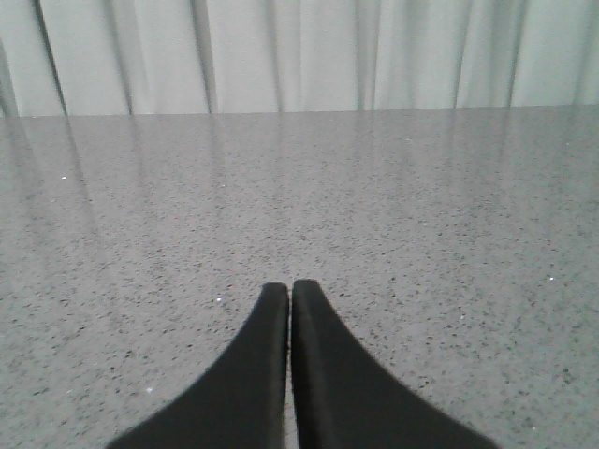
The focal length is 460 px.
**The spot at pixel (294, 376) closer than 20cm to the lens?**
yes

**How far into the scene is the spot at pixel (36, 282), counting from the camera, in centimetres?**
33.3cm

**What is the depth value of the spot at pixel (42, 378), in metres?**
0.251m

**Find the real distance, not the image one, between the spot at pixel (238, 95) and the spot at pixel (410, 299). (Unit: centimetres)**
54.6cm

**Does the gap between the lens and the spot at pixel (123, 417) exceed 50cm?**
no

